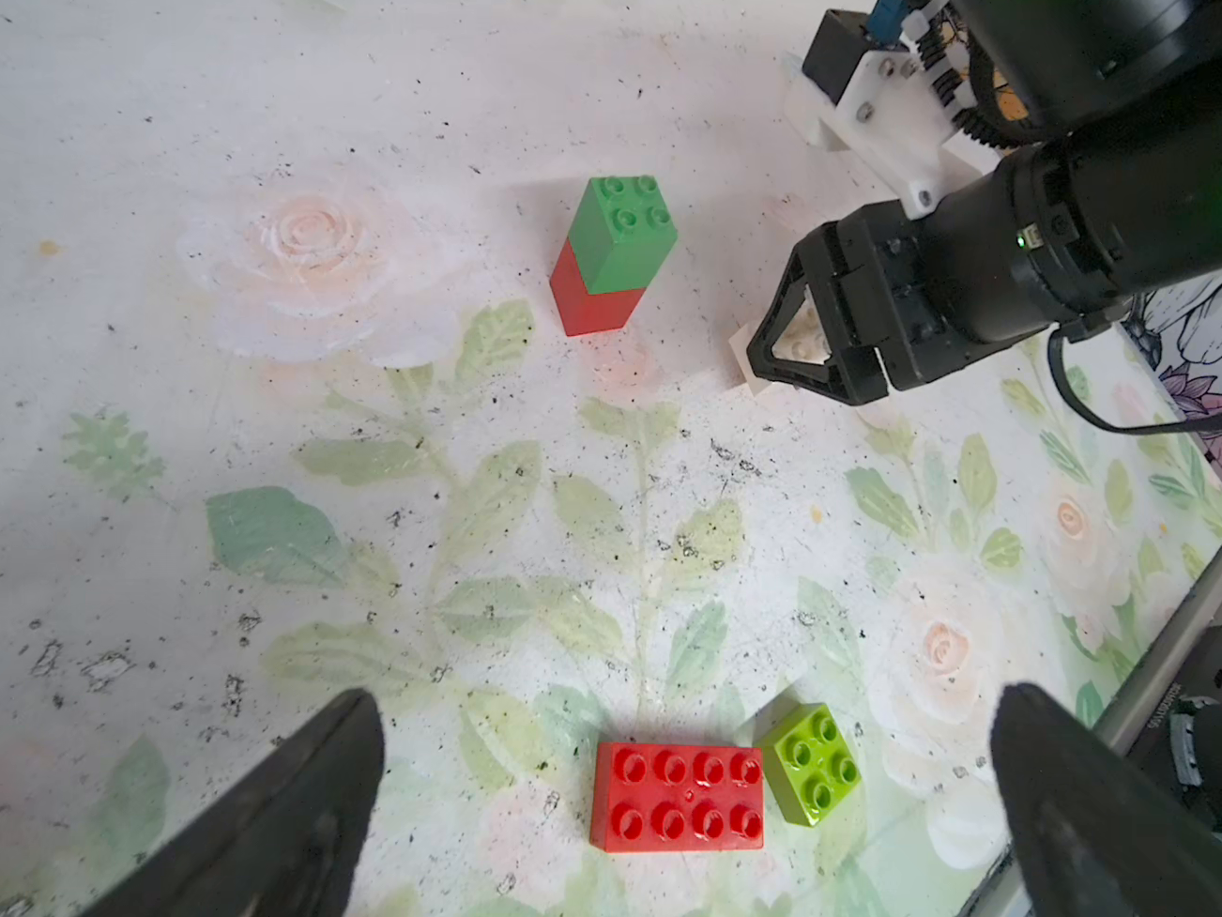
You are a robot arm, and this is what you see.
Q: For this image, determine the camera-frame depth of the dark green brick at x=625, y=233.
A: That's 26.4 centimetres.
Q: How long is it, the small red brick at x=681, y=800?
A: around 6.6 centimetres
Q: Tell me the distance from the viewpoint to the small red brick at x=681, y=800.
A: It's 23.6 centimetres away.
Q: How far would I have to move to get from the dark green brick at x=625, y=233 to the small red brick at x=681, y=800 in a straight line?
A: I'd say 20.7 centimetres.
